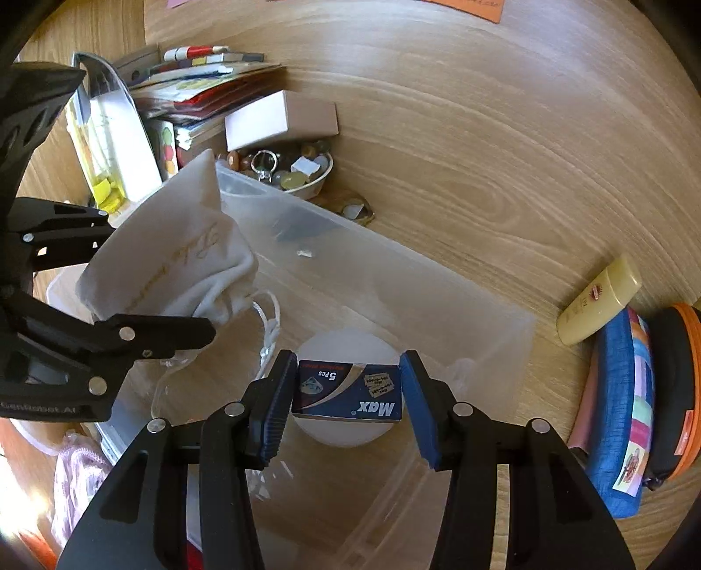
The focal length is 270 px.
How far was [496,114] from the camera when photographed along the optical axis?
5.67 inches

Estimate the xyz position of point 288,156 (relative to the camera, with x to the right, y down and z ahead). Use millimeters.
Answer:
(-48, -110, 200)

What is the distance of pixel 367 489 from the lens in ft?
0.409

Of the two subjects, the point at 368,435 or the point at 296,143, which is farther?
the point at 296,143

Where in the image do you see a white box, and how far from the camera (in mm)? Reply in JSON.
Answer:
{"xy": [281, 119], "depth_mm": 157}

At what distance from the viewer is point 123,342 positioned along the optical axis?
7.6cm

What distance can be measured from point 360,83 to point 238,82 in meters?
0.100

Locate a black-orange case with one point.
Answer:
(675,395)

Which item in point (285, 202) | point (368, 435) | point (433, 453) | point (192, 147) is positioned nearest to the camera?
point (433, 453)

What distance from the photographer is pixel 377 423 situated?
117 mm

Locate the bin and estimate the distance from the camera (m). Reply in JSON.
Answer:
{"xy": [482, 333], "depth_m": 0.136}

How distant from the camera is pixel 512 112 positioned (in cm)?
13.6

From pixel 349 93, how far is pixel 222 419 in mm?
241

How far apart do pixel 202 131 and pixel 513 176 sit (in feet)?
0.829

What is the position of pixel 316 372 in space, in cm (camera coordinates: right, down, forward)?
(-1.3, 3.6, 11.9)

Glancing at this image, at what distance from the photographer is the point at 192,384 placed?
0.493ft

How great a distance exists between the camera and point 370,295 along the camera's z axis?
170mm

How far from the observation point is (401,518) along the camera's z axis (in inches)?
4.49

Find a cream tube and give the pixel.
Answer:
[596,307]

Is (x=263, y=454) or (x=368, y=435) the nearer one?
(x=263, y=454)

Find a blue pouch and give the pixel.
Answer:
(622,417)

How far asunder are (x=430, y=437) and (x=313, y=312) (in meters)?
0.134
